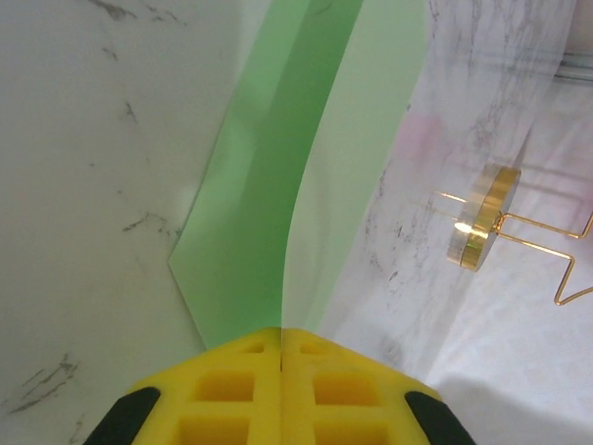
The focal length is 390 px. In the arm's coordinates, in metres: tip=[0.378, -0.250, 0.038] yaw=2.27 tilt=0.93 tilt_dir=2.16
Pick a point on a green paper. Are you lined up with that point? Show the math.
Green paper: at (227, 256)
Spot straight below the gripper: (236, 320)
Offset right in the picture ~ 0.002 m
Offset up in the picture ~ 0.019 m
Picture right, in the arm's axes = (cos(yaw), sin(yaw)) = (cos(2.27), sin(2.27)) = (-0.644, 0.765)
Picture up, in the arm's axes = (-sin(yaw), cos(yaw)) = (-0.765, -0.644)
Move = offset right * picture right + offset up * picture up = 0.002 * (-0.644, 0.765) + 0.019 * (-0.765, -0.644) = (-0.016, -0.011) m
New position = tip + move = (0.378, -0.250) + (-0.016, -0.011) = (0.362, -0.261) m
Length of the move = sqrt((-0.016)**2 + (-0.011)**2) = 0.019 m
Lined up (within 0.02 m)? 0.019 < 0.02, so yes
